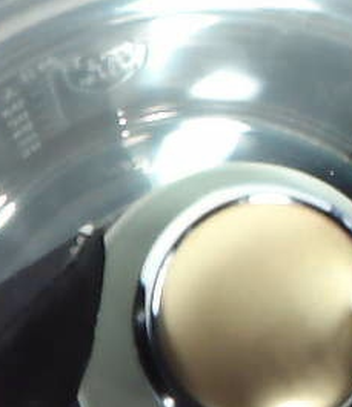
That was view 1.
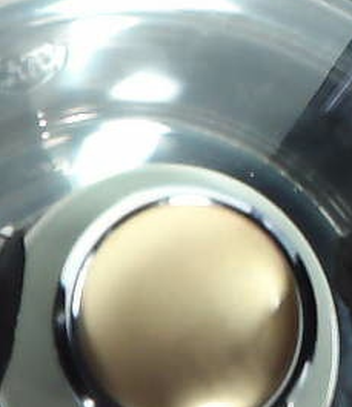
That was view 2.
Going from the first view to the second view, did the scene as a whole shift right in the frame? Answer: no
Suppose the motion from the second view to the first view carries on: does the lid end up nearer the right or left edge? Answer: right
